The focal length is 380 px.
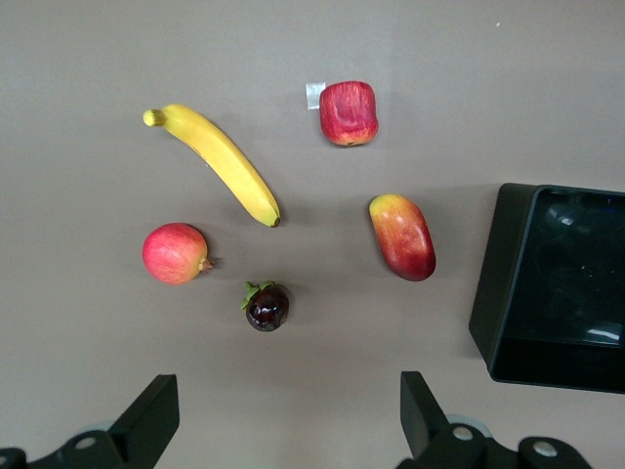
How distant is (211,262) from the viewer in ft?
1.67

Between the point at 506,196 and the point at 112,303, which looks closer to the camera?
the point at 506,196

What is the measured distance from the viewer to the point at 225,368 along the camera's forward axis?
57.8cm

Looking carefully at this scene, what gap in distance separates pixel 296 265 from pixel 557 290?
0.37 m

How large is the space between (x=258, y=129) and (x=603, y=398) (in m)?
0.65

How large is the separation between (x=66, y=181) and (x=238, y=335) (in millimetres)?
317

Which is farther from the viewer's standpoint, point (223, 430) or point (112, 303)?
point (223, 430)

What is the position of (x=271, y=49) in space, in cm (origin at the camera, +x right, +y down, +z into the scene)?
(-5.2, -22.8, 45.3)

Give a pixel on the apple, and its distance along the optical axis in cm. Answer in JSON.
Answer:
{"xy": [349, 111], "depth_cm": 41.8}

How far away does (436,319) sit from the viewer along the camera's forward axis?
547 mm

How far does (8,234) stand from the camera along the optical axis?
0.53 m

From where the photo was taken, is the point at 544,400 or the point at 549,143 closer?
the point at 549,143

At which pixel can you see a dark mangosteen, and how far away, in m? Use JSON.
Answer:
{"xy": [266, 306], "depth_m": 0.495}

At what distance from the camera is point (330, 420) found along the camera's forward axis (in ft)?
1.96

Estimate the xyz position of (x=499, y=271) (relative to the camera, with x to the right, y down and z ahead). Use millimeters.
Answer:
(227, 40, 465)

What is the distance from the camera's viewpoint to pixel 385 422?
1.959 feet

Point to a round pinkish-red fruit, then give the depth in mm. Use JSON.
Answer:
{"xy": [177, 252], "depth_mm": 460}

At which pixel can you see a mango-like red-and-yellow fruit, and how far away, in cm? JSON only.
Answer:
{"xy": [402, 237], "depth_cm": 45.7}

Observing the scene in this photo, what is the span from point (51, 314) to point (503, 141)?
68.0 centimetres

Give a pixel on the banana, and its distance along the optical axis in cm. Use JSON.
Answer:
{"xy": [217, 162], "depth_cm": 46.1}

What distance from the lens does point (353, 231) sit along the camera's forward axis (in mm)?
513

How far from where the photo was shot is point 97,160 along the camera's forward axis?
0.49 metres
